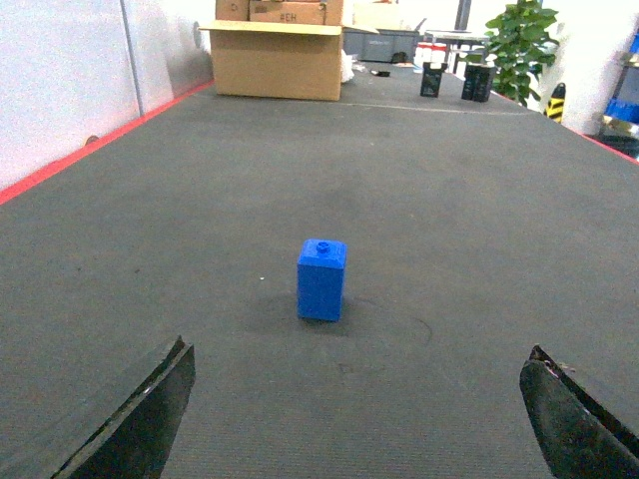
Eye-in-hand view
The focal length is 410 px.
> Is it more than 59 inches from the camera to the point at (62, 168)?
no
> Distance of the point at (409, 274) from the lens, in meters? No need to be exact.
0.50 meters
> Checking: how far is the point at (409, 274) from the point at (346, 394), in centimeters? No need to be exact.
20 centimeters
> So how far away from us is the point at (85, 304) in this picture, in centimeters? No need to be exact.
43 centimeters
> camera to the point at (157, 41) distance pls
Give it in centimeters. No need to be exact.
124 centimeters
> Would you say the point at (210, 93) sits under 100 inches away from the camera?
yes
